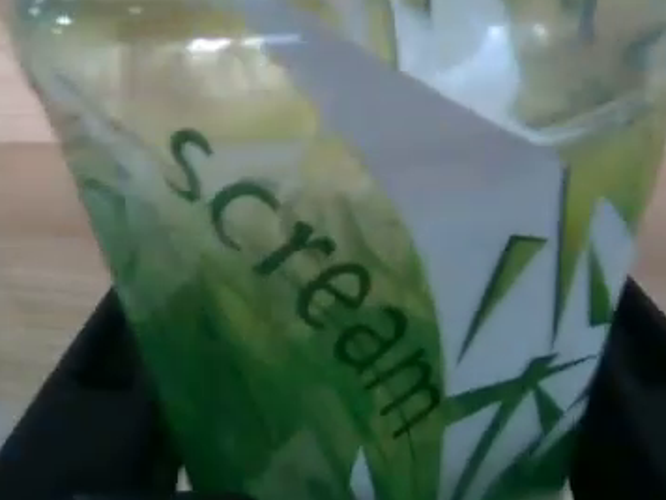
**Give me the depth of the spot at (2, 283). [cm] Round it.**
~35 cm

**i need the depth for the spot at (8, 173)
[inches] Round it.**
~18 in

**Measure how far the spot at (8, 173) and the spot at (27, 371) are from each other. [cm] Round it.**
~23 cm

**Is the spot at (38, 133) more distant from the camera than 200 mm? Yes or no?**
Yes

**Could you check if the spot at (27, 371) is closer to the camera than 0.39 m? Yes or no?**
Yes

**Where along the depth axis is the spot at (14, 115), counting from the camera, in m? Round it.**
~0.46 m

